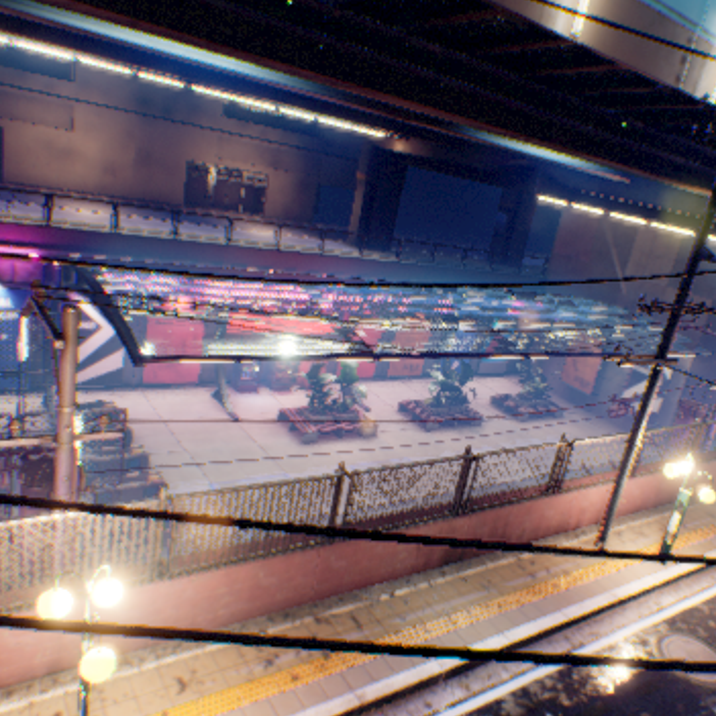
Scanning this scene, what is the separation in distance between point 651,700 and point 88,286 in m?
20.0

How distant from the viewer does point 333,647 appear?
7.93 feet

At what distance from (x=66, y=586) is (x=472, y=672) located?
5.59 metres

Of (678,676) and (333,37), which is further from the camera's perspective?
(333,37)

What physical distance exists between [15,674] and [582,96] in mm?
17119

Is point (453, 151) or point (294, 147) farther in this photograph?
point (294, 147)

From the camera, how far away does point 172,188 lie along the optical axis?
50.4 m

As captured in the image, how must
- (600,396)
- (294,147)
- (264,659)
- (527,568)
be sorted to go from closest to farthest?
1. (264,659)
2. (527,568)
3. (600,396)
4. (294,147)

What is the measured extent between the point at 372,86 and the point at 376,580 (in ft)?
32.5

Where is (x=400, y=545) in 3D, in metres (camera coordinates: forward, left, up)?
(10.63, -0.77, -3.10)

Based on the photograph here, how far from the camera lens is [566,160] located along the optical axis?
2490 centimetres

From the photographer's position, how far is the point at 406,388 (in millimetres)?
38964

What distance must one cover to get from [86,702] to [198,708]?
1.80 metres

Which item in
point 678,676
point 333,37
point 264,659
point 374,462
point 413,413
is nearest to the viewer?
point 264,659

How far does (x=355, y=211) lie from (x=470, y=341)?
1269 cm

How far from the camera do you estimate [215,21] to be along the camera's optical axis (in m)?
12.1

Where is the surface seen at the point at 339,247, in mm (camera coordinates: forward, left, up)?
(45255, 923, 7445)

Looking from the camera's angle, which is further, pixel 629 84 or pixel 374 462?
pixel 374 462

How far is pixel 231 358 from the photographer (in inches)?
737

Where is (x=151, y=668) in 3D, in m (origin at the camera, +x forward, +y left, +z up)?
(8.48, 2.53, -3.92)

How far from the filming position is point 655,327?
34562 millimetres

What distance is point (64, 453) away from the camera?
31.2 ft

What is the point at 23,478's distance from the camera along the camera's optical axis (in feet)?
33.2
